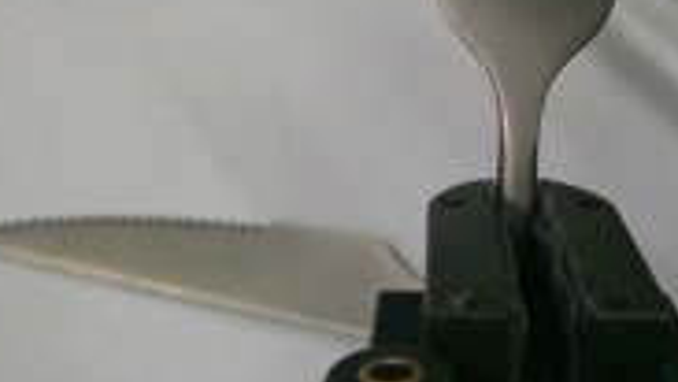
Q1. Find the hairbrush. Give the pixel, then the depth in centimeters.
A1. Not found.

Q2. How far from the camera would you say pixel x=350, y=283 is?
A2. 17.1 cm.

Q3. Estimate depth: the knife seen at x=205, y=265.
A3. 17.7 cm.

Q4. Tell me how far into the scene pixel x=390, y=61 sits, measured from the camera.
A4. 19.1 cm.

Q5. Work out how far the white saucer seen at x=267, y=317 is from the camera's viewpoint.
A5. Not in frame.

